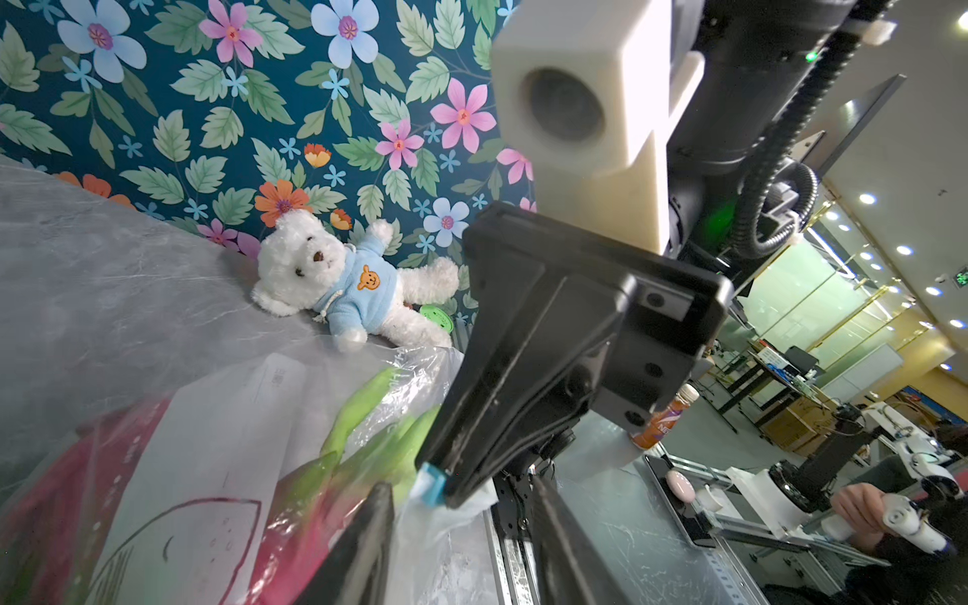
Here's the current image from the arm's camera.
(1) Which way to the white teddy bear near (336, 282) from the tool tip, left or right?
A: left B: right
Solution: A
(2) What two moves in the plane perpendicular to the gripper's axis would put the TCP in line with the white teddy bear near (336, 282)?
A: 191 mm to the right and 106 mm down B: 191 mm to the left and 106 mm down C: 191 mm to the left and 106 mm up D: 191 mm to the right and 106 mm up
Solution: B
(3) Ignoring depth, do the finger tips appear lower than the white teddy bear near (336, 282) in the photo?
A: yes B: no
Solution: A
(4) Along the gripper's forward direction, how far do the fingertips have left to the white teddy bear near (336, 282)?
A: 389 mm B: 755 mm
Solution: A
